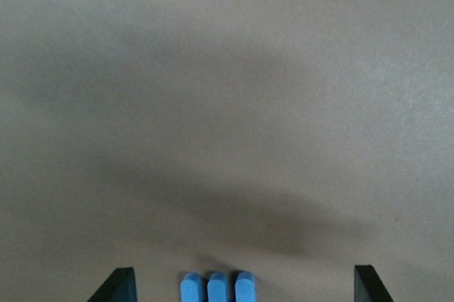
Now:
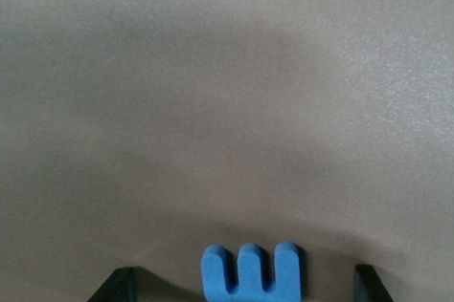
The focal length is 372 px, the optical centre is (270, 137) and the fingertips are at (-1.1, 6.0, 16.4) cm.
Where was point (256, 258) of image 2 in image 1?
[221, 284]
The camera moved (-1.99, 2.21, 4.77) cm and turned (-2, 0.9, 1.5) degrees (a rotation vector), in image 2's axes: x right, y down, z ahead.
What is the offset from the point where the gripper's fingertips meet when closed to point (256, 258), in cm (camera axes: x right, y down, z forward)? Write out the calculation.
In image 1: (221, 284)
Lens distortion: small
Corrected for the turn = (221, 284) rotated by (2, -0.9, -1.5) degrees = (219, 271)
Parallax in x = 219 − 256 = -37 px
Pixels from centre = 219 − 270 = -51 px
Depth = (focal length × move right − pixels from centre × move ahead) / parallax = (372 × (-1.99) − (-51) × 4.77) / (-37) = (-740.28 − (-243.27)) / (-37) = -497.01 / (-37) = 13.4 cm
Right of the camera = (x − centre x) × depth / focal length = (256 − 270) × 13.4 / 372 = -0.5 cm
Down from the camera = (y − centre y) × depth / focal length = (258 − 137) × 13.4 / 372 = 4.4 cm
From the fingertips = (right, down, depth) − fingertips = (-0.5, 4.4, 13.4) − (-1.1, 6.0, 16.4) = (0.6, -1.6, -3.0) cm
Is that point where the fingertips would close? no
